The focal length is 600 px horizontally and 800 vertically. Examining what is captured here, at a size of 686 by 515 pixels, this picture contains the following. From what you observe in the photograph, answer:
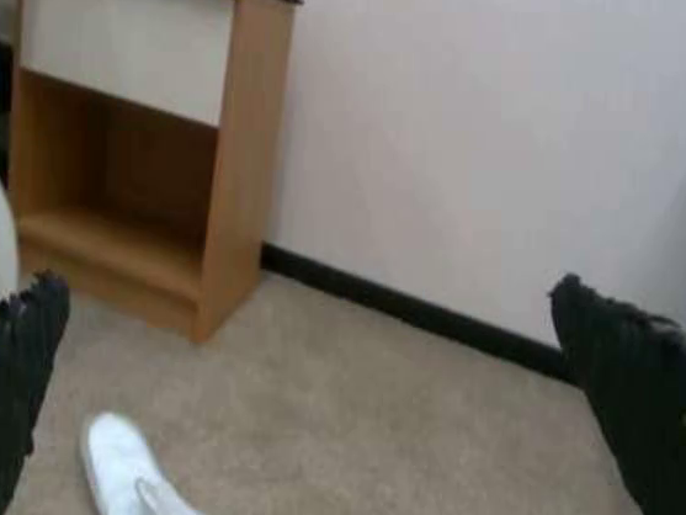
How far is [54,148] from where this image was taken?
1.071 m

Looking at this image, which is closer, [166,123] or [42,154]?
[42,154]

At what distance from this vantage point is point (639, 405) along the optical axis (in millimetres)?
106

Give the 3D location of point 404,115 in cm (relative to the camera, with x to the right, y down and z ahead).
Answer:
(11.8, -21.4, 124.7)

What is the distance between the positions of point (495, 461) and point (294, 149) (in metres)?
0.636

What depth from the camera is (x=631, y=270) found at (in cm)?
120.4

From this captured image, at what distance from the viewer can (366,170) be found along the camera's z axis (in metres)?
1.274

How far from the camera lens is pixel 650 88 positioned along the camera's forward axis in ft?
3.799

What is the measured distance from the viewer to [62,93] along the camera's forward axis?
106.9cm

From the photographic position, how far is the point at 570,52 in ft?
3.863

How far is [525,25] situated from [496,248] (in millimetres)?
319

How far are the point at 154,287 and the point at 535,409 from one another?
27.60 inches

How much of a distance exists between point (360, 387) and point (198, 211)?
1.481 ft

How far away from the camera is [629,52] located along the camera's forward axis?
3.798ft

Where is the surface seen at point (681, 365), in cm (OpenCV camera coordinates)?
(5.1, 1.3, 9.8)

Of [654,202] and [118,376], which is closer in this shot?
[118,376]

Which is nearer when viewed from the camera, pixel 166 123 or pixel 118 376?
pixel 118 376

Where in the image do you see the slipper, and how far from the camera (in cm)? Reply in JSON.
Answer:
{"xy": [160, 514], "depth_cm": 58.0}
